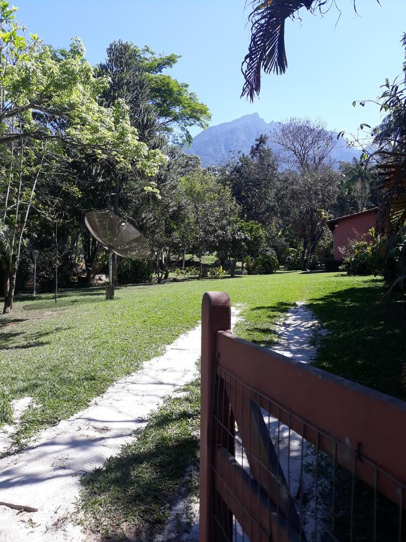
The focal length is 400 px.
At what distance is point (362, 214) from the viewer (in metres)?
24.3

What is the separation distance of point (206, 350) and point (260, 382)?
20.6 inches

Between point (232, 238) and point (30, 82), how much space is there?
1790 centimetres

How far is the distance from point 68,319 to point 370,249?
12051mm

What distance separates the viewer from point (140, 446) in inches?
145

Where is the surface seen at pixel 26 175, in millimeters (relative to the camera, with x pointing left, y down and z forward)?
(6425, -3464, 14703)

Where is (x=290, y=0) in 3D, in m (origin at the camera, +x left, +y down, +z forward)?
(-0.94, -2.91, 4.37)

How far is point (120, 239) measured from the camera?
11781 mm

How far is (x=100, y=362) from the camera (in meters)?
6.40

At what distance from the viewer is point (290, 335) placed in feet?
25.0

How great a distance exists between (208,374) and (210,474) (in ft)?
1.54

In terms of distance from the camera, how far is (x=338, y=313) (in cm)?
922

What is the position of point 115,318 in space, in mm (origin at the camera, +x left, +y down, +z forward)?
(2250, 1210, 10367)

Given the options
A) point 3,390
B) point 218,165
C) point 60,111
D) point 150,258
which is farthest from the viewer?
point 218,165

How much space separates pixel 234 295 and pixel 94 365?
8040 millimetres

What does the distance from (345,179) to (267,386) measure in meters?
33.6

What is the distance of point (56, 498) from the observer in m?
2.97

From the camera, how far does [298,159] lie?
3950 centimetres

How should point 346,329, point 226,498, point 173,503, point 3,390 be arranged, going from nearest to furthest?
1. point 226,498
2. point 173,503
3. point 3,390
4. point 346,329

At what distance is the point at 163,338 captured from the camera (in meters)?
7.96

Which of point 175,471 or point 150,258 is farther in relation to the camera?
point 150,258

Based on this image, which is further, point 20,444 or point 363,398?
point 20,444

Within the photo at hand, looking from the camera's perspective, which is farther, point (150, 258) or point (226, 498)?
point (150, 258)
